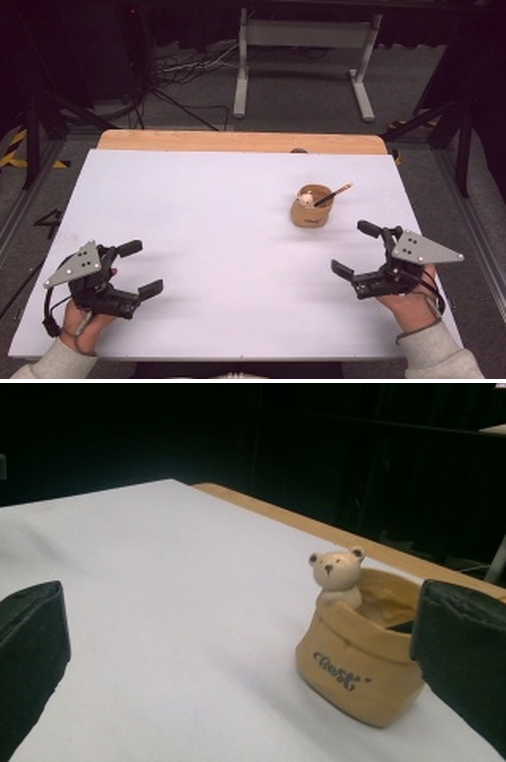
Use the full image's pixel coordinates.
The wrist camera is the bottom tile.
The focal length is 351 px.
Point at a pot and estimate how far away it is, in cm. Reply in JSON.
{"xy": [352, 658], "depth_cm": 21.0}
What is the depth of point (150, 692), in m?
0.247
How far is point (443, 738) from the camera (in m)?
0.219
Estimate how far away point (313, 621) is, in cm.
23.8
